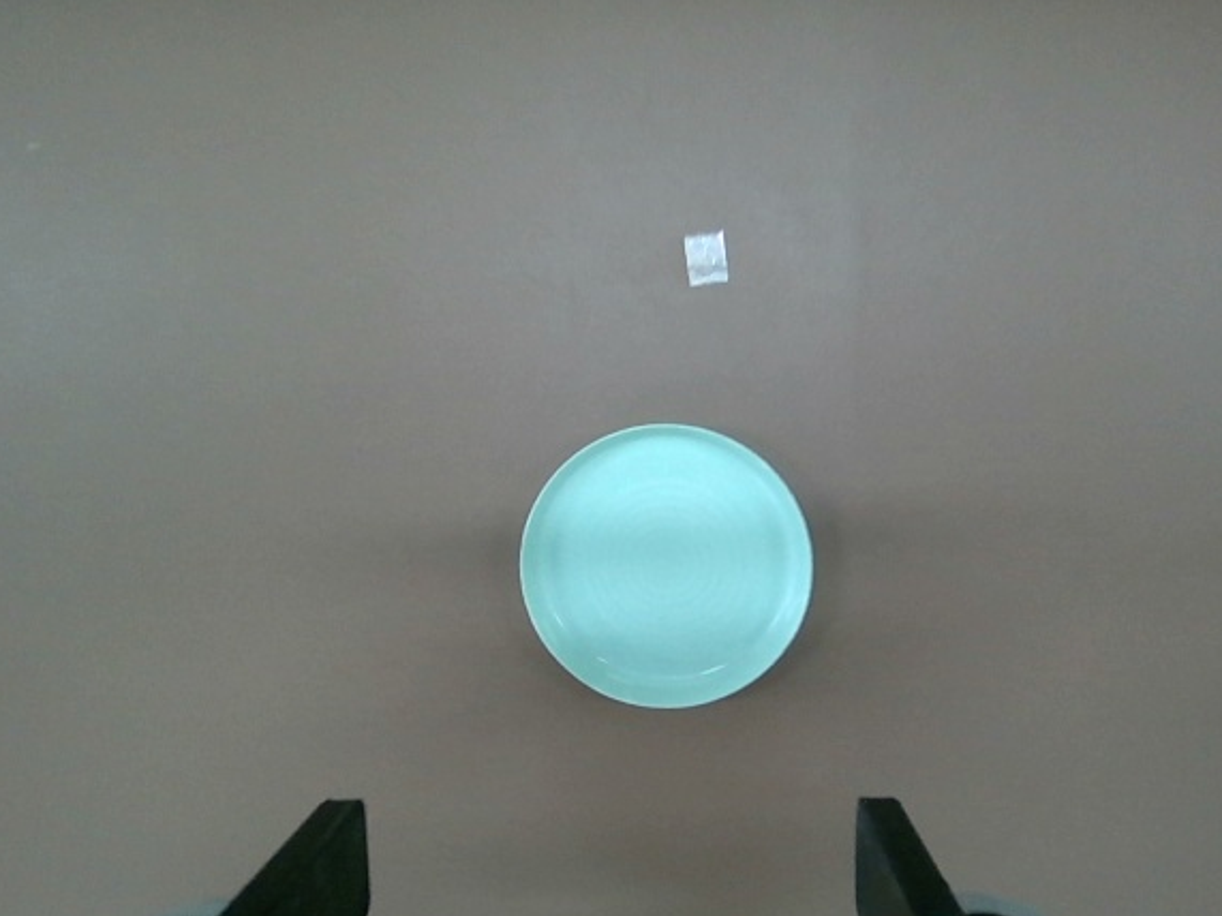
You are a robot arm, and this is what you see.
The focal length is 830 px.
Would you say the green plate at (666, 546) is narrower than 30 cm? yes
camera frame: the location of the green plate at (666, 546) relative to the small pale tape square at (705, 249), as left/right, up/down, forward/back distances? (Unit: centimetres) left by 2.4 cm, down by 18.3 cm, forward by 3.1 cm
